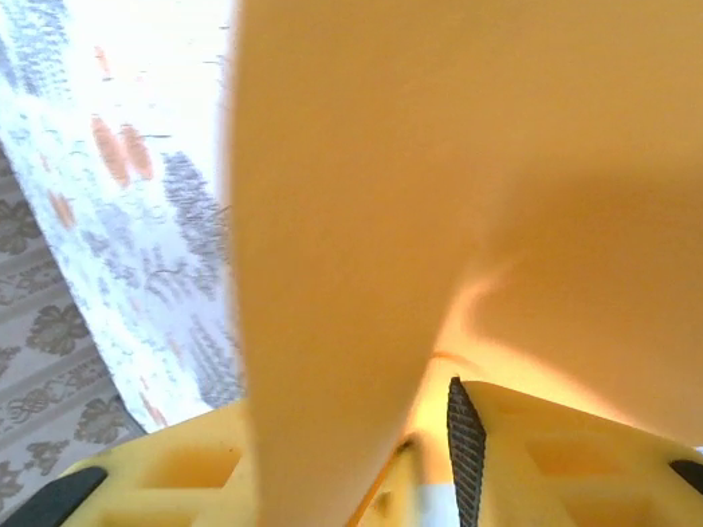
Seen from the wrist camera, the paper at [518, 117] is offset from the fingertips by 2.2 centimetres right.
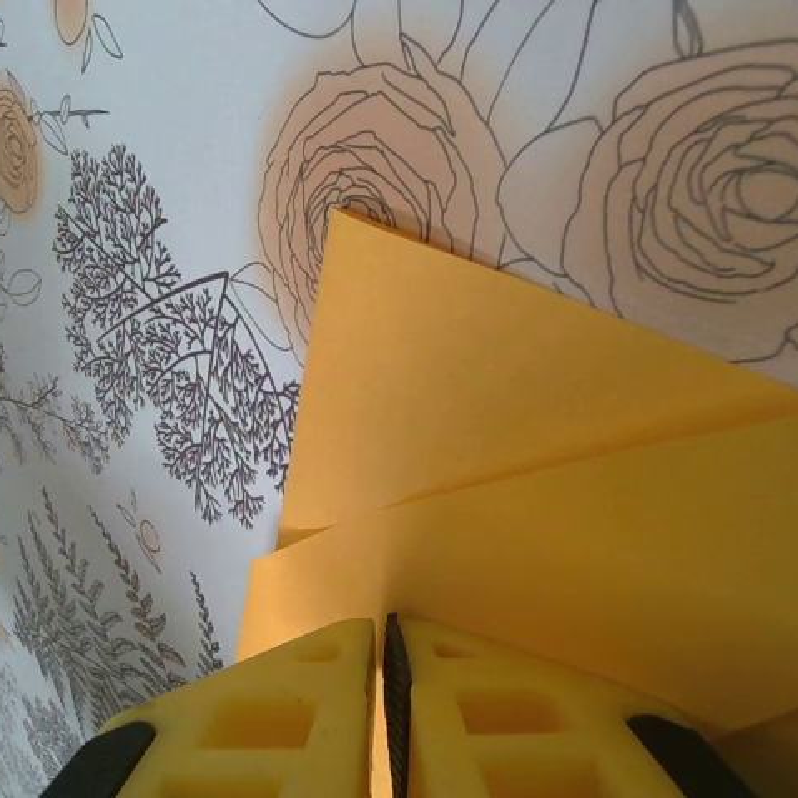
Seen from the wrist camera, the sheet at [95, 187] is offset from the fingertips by 5.5 centimetres left.
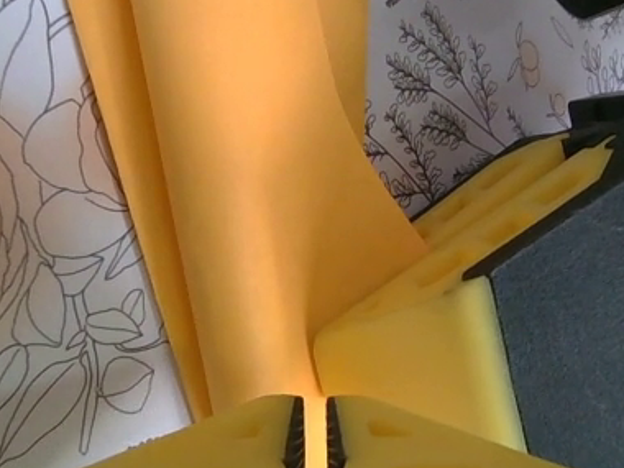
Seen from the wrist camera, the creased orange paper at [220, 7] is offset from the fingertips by 1.6 centimetres left.
